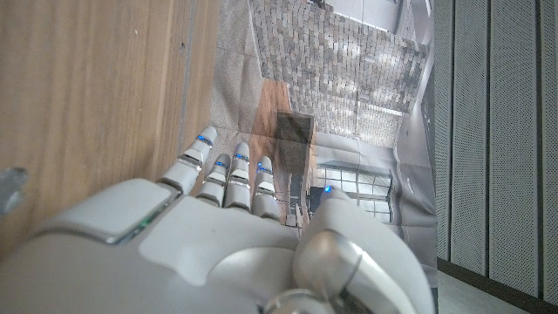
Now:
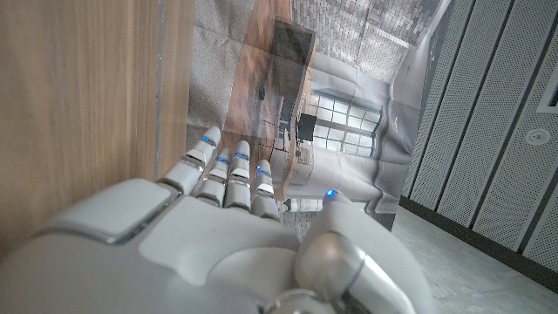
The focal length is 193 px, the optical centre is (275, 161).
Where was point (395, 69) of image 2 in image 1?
[394, 135]
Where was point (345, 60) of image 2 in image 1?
[345, 134]
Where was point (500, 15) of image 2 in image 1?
[481, 74]
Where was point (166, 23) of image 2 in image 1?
[185, 140]
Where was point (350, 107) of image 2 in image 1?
[358, 175]
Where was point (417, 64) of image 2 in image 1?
[414, 127]
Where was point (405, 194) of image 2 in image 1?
[444, 258]
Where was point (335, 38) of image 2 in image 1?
[332, 118]
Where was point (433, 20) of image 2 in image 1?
[419, 90]
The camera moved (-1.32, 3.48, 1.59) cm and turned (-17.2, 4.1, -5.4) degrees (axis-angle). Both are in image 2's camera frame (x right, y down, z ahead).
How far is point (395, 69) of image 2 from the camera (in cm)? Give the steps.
In image 1: (394, 135)
Lens distortion: small, but non-square pixels can throw off triangulation
Depth ≈ 66.6 cm
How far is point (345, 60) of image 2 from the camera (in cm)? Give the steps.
In image 1: (345, 134)
Lens distortion: small, but non-square pixels can throw off triangulation
Depth ≈ 59.6 cm
